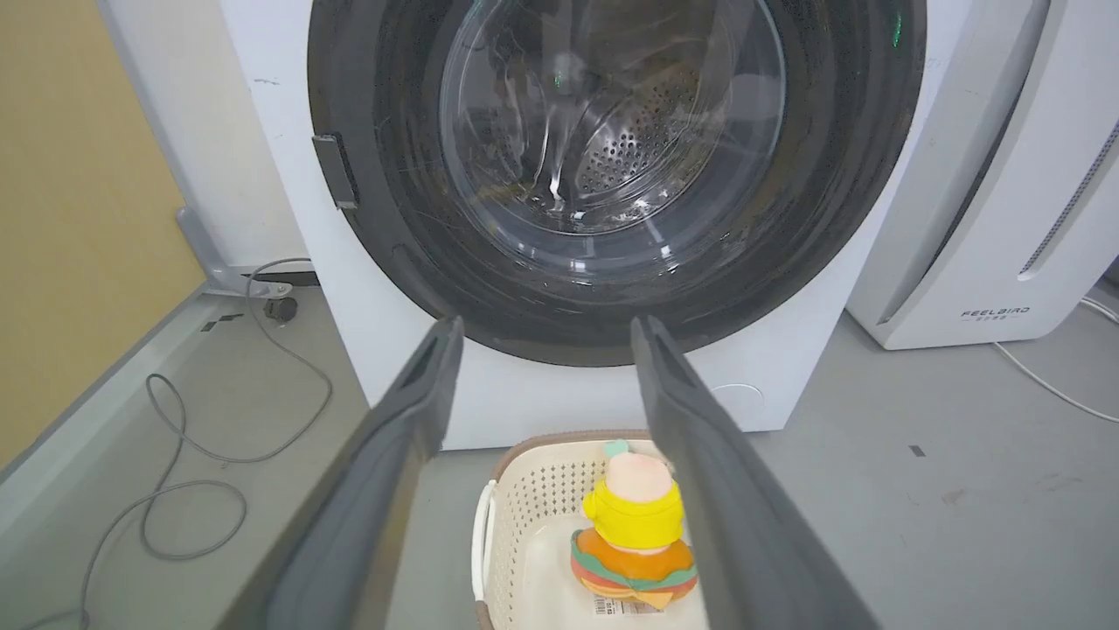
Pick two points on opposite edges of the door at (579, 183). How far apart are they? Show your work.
True size ≈ 47.4 cm
Edge pixels: (329, 183), (881, 183)
Apparent size = 881 - 329 = 552 px
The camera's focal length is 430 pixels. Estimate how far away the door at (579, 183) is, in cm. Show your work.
Distance from the camera = focal length · true size / apparent size = 430 · 47.4 / 552 = 36.9 cm
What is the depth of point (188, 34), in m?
0.738
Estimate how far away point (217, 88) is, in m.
0.797
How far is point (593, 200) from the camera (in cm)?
45.5
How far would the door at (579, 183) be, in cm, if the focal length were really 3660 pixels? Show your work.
Distance from the camera = focal length · true size / apparent size = 3660 · 47.4 / 552 = 314.3 cm
